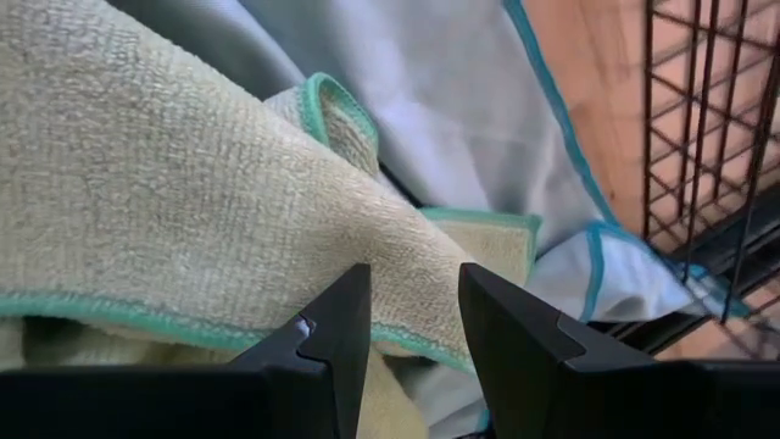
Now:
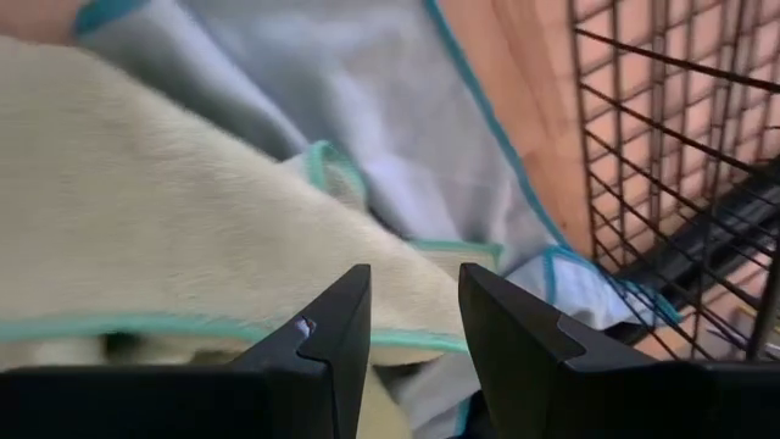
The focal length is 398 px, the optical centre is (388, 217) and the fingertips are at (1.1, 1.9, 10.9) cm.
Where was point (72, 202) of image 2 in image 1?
out of view
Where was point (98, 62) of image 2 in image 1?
out of view
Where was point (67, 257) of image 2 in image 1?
out of view
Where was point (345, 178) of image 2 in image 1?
[350, 123]
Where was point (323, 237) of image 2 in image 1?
[310, 201]
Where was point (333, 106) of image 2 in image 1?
[338, 31]
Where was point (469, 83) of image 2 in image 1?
[510, 8]
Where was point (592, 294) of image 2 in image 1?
[644, 278]
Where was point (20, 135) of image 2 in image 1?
out of view
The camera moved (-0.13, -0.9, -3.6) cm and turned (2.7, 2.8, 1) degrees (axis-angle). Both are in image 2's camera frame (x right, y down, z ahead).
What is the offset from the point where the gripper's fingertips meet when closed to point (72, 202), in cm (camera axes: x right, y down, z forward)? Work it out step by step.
Match in image 1: out of view, so can't triangulate
Depth by eye ~ 10.4 cm
Right of the camera = (x - centre x) * depth / focal length = (72 - 388) * 10.4 / 398 = -8.3 cm
Down from the camera = (y - centre y) * depth / focal length = (202 - 217) * 10.4 / 398 = -0.4 cm
Offset = (right, down, depth) - fingertips = (-8.3, -0.4, 10.4) - (1.1, 1.9, 10.9) = (-9.4, -2.3, -0.5) cm
If I closed now, would that point be between the fingertips? no
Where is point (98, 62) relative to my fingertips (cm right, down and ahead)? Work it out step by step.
Match in image 1: out of view, so can't triangulate
Depth by eye ~ 11.3 cm
Right of the camera ~ -8.4 cm
Down from the camera ~ -4.4 cm
Offset = (right, down, depth) - fingertips = (-8.4, -4.4, 11.3) - (1.1, 1.9, 10.9) = (-9.5, -6.3, 0.4) cm
If I closed now, would that point be between the fingertips? no
